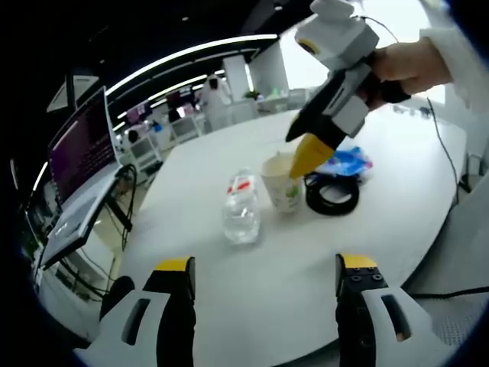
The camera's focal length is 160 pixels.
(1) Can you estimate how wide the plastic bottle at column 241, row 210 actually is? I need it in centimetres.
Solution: 5.4 cm
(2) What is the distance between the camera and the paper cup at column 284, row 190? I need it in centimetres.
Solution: 23.8 cm
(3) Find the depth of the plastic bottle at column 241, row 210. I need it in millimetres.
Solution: 244 mm
